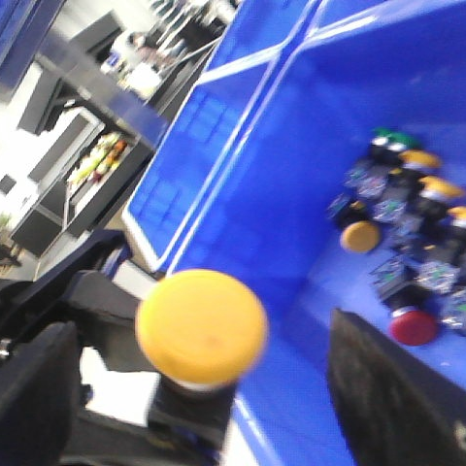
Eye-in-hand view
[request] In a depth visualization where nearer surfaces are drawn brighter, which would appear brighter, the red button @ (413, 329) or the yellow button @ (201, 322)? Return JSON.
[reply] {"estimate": "the yellow button"}
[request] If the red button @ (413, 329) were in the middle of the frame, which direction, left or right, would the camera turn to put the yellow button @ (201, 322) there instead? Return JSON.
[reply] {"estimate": "left"}
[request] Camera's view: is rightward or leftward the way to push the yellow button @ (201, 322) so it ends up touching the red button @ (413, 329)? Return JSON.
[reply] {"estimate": "rightward"}
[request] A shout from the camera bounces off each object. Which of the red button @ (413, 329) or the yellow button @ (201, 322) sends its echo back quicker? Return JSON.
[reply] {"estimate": "the yellow button"}
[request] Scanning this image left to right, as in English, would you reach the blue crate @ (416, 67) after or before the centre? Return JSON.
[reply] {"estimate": "after"}
